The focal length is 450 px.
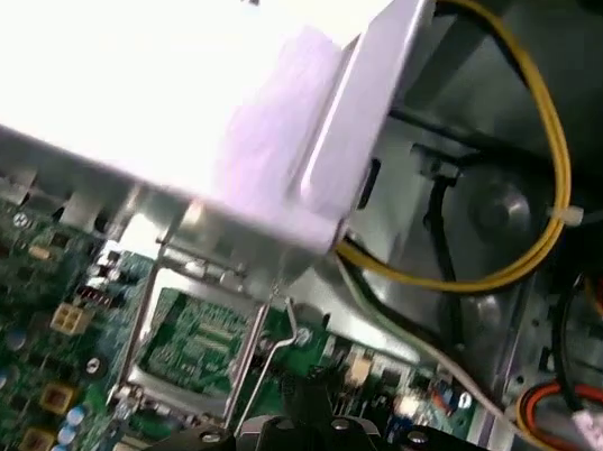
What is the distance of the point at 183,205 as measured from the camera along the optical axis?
61mm

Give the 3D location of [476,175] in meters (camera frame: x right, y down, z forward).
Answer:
(0.086, -0.025, 0.221)

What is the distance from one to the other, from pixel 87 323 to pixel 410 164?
0.16m

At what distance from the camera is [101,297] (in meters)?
0.18

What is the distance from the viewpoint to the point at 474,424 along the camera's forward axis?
7.72 inches

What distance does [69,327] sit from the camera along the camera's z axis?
0.578ft

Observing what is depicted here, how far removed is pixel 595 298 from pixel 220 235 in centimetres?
14.6

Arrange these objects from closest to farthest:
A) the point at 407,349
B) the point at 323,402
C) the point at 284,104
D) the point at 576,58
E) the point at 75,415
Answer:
the point at 284,104
the point at 323,402
the point at 576,58
the point at 75,415
the point at 407,349

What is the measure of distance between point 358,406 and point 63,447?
11.8cm

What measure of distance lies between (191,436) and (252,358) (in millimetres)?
84

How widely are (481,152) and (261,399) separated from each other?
156mm

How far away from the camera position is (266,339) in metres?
0.19

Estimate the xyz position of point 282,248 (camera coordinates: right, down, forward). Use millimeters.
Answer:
(-3, 3, 65)

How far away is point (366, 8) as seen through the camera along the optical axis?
2.37 inches

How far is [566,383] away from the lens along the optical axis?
0.14 meters

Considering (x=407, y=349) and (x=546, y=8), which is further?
(x=407, y=349)

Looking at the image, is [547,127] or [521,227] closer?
[547,127]

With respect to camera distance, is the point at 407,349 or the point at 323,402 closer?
the point at 323,402

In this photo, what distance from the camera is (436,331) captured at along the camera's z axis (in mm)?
204

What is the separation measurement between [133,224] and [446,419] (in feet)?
0.52

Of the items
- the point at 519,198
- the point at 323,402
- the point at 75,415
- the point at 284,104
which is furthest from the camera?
the point at 519,198

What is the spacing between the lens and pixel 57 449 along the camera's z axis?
0.17m

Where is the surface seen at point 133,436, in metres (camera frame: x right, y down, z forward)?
(-0.067, 0.085, 0.174)
